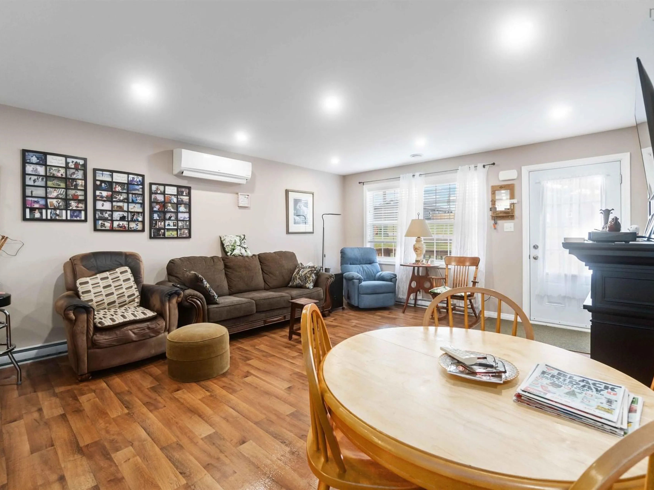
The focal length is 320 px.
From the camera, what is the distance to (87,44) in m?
2.03

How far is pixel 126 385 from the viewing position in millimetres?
2545

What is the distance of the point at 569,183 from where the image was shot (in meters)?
4.05

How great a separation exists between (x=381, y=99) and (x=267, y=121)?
1.26m

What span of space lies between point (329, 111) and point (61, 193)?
2860 mm

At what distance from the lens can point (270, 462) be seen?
169cm

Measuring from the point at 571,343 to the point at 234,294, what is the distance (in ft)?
13.1

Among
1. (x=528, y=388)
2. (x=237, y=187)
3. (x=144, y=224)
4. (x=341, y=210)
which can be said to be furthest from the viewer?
(x=341, y=210)

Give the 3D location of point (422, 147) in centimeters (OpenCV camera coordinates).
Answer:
(134, -137, 445)

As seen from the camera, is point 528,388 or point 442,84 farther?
point 442,84

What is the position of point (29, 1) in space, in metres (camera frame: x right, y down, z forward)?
(-1.61, -1.31, 1.68)

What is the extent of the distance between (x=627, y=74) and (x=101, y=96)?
4.32 m

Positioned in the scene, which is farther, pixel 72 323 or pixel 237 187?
pixel 237 187

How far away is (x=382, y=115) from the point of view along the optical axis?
10.7 feet

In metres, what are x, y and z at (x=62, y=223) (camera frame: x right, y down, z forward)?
(-2.72, -0.22, 3.20)

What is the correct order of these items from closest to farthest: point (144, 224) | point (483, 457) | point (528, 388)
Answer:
point (483, 457), point (528, 388), point (144, 224)

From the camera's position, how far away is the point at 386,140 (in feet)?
13.5

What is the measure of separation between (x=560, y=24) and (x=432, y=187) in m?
3.40

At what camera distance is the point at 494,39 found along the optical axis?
2031 millimetres

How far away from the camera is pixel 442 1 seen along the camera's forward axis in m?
1.70

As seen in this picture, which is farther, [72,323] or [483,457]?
[72,323]

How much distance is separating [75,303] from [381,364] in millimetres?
2635

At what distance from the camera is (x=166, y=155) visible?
3.94 m
